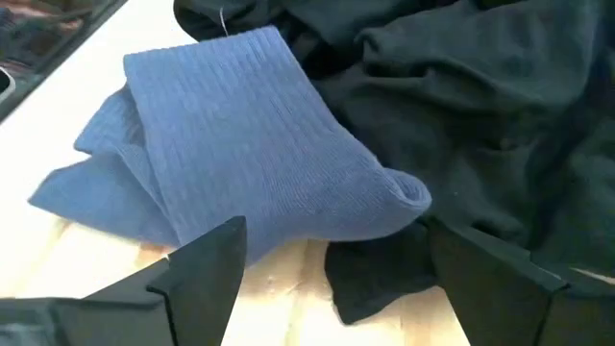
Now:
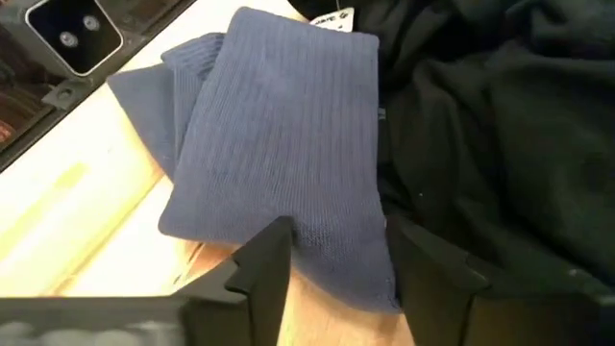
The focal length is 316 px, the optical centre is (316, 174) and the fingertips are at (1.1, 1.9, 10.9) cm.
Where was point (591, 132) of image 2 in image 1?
[409, 128]
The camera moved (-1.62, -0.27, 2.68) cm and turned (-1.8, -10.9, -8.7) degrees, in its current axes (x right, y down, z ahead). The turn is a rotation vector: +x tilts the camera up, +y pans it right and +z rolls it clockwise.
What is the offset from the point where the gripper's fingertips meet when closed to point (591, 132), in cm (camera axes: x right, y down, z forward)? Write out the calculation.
Match in image 1: (409, 128)
Lens distortion: small
Without the rotation = (409, 128) rotated by (1.8, 10.9, 8.7) degrees = (487, 134)
Parallax in x = 487 - 591 = -104 px
Pixels from centre = 487 - 316 = 171 px
Depth = (focal length * move right - pixels from centre * move ahead) / parallax = (316 * (-1.62) - 171 * 2.68) / (-104) = (-511.92 - 458.28) / (-104) = -970.2 / (-104) = 9.3 cm
Right of the camera = (x - centre x) * depth / focal length = (591 - 316) * 9.3 / 316 = 8.1 cm
Down from the camera = (y - centre y) * depth / focal length = (132 - 174) * 9.3 / 316 = -1.2 cm
Offset = (right, down, depth) - fingertips = (8.1, -1.2, 9.3) - (1.1, 1.9, 10.9) = (7.0, -3.1, -1.6) cm
If I closed now, would that point be between the fingertips? no
